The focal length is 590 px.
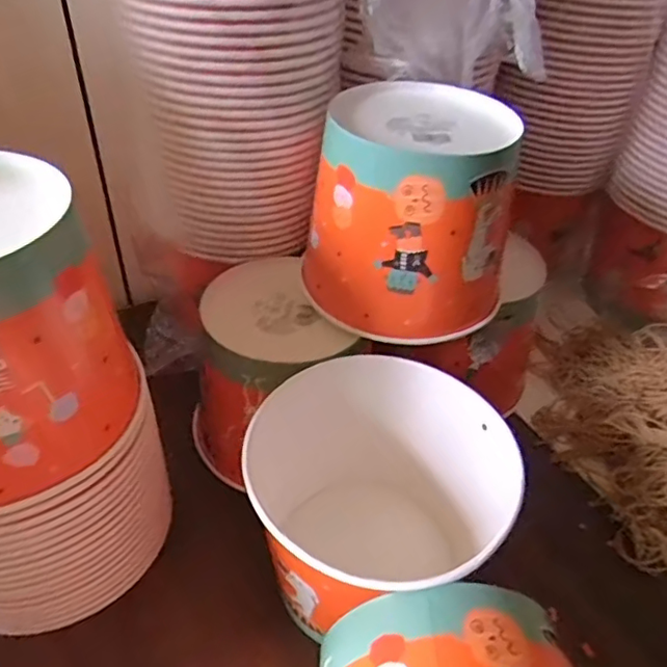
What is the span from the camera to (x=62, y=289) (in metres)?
0.292

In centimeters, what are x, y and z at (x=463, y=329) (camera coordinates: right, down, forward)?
(9.7, -0.3, 43.9)

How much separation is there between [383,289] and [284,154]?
133mm

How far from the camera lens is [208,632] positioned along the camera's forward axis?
390 millimetres

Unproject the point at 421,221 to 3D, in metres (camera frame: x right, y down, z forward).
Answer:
(0.055, -0.070, 0.370)

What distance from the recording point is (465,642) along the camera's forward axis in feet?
0.883

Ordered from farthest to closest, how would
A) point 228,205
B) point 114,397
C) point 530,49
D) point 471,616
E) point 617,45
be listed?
point 617,45, point 228,205, point 530,49, point 114,397, point 471,616

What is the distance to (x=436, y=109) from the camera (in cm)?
42.5

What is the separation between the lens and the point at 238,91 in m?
0.410

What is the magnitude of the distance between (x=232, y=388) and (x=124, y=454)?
3.64 inches

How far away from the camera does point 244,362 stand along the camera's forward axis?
41.3 cm

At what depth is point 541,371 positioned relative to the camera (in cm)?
61.5

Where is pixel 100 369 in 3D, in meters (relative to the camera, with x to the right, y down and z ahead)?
(-0.128, 0.020, 0.323)

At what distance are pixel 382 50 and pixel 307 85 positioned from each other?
0.197 ft

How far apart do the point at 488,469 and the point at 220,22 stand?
13.38 inches

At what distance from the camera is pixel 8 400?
0.279m

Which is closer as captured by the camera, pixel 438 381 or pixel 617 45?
pixel 438 381

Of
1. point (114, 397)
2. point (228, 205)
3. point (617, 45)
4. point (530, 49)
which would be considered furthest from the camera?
point (617, 45)

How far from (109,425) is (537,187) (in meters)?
0.513

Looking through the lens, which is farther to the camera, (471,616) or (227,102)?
(227,102)

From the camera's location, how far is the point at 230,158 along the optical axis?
0.437 m

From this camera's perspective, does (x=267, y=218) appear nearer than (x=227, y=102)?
No

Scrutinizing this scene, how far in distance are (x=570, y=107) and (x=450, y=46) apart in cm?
24.0
